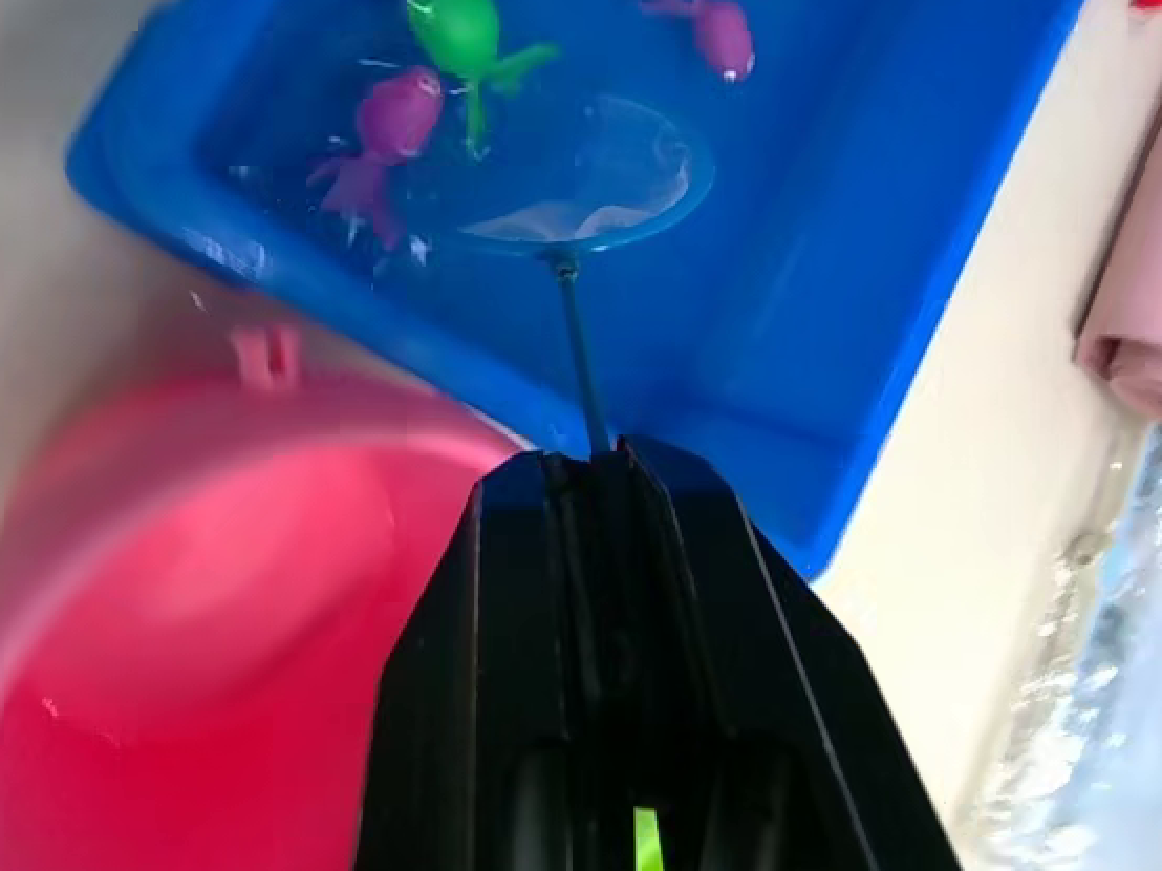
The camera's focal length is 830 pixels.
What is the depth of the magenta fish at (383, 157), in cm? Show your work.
True size ≈ 3.8 cm
Edges: (347, 219), (434, 74)
Apparent size = sqrt((434 - 347)^2 + (219 - 74)^2) = 169 px
Depth = focal length * true size / apparent size = 830 * 3.8 / 169 = 18.7 cm
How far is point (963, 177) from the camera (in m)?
0.22
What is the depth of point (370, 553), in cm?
20.3
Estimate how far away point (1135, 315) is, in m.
0.35
